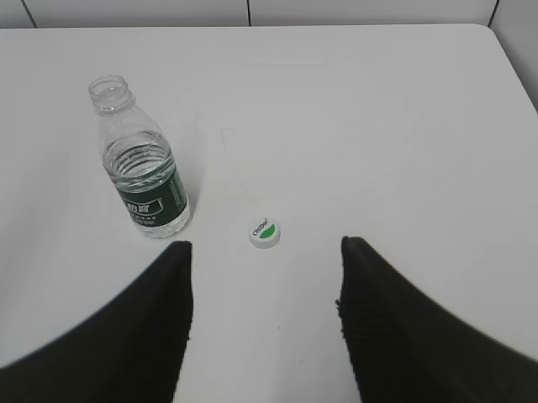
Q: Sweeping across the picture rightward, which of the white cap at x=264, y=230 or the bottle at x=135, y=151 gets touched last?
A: the white cap
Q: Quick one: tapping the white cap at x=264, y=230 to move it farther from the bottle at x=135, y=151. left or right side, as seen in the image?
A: left
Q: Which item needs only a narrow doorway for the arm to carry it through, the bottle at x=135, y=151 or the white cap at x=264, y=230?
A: the white cap
